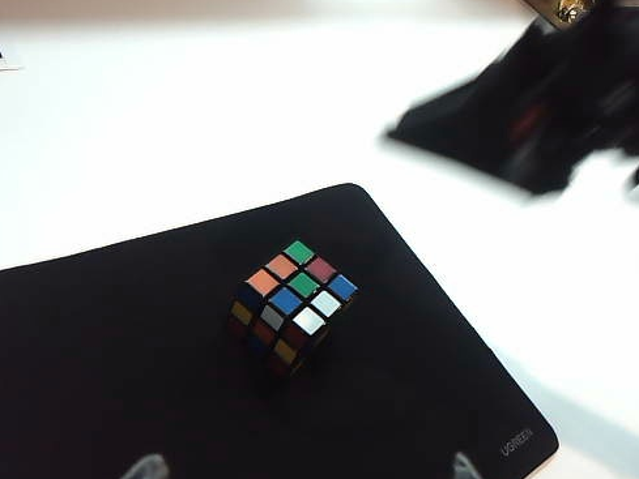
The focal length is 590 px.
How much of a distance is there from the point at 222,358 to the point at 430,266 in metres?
0.213

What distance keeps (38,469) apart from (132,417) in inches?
2.11

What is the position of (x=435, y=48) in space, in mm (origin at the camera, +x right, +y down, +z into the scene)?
(156, -256, 790)

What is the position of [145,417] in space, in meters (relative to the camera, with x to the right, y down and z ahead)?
(-0.103, 0.106, 0.363)

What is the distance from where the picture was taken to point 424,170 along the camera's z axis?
2.010 feet

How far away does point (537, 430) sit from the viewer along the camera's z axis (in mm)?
446

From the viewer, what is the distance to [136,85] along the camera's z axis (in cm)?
54.7

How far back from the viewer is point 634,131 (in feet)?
0.783

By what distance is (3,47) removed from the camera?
521 millimetres

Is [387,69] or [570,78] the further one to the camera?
[387,69]

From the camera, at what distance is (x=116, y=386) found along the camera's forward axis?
0.369 meters

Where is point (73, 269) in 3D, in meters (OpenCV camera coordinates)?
(-0.163, 0.020, 0.410)

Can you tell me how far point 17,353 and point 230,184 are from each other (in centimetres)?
21.0

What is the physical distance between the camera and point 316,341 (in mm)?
399

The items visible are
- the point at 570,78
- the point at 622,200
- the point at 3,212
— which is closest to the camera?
the point at 570,78

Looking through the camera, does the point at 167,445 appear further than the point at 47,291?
No

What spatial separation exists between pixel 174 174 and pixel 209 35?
0.691ft

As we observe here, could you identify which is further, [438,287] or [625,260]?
[625,260]

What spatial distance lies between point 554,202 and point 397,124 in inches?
17.41

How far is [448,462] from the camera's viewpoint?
0.406 m

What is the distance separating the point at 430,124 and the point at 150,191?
10.93 inches

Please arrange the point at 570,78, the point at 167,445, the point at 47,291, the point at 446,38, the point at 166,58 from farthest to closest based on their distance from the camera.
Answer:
the point at 446,38, the point at 166,58, the point at 47,291, the point at 167,445, the point at 570,78

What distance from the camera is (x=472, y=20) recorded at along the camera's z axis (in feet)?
2.905
